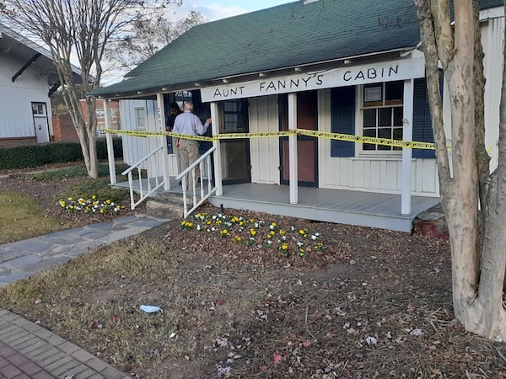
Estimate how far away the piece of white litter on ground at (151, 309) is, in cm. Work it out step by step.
Edges: (139, 308), (161, 310)
True size: about 21.1 cm
Size in pixels = sqrt((161 - 139)^2 + (310 - 308)^2) = 22 px
Focal length: about 400 px
Depth = focal length * true size / size in pixels = 400 * 21.1 / 22 = 383.6 cm
